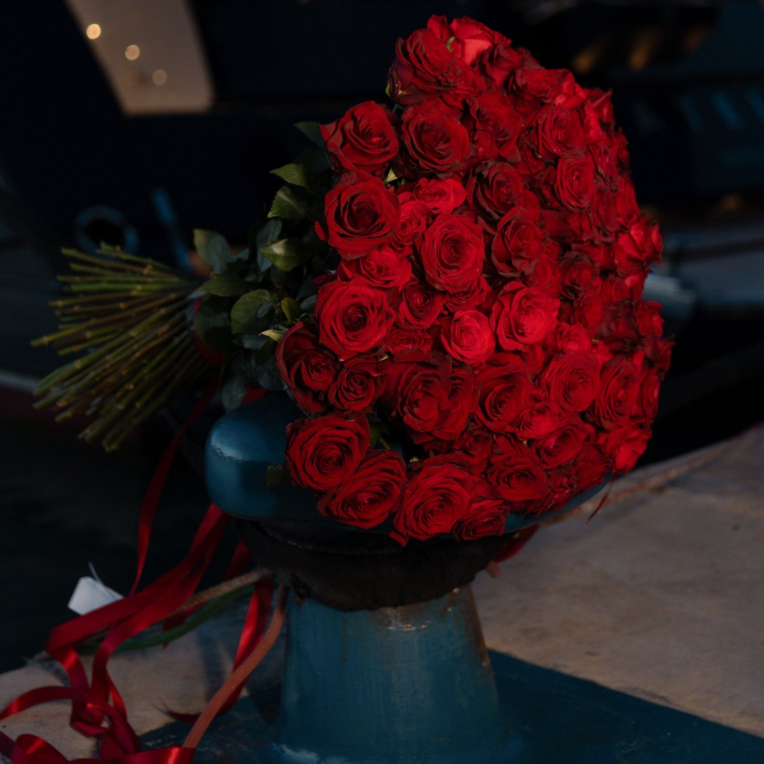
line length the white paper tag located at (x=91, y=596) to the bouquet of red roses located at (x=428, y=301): 72 cm
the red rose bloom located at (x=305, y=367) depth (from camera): 126 cm
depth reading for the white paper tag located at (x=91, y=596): 178 cm
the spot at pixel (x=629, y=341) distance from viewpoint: 142 cm
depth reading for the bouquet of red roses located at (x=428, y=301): 128 cm
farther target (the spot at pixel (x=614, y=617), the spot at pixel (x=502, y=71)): the spot at pixel (x=614, y=617)
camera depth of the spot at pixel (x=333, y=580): 146 cm
